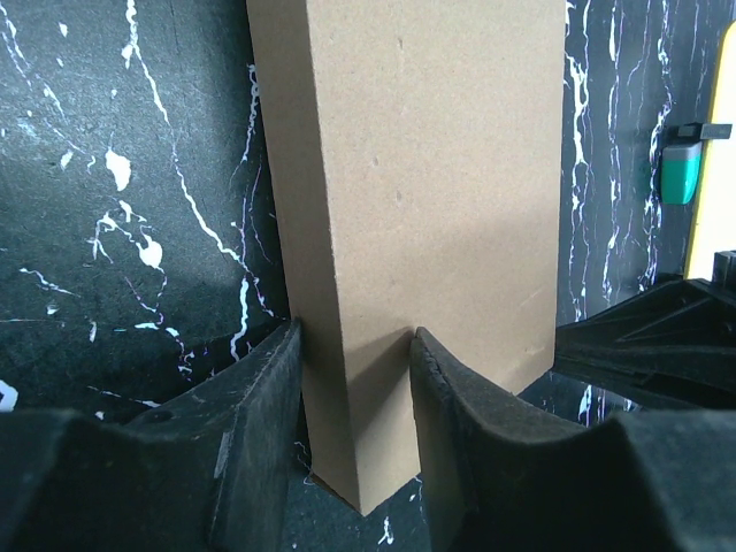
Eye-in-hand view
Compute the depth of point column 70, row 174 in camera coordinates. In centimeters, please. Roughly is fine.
10 centimeters

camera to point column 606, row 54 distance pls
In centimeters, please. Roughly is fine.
29 centimeters

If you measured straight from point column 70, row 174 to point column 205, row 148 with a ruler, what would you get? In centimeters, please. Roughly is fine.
3 centimeters

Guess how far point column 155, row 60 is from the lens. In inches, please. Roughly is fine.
4 inches

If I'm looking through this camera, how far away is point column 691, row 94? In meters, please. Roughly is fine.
0.43 meters

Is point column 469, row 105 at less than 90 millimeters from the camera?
no

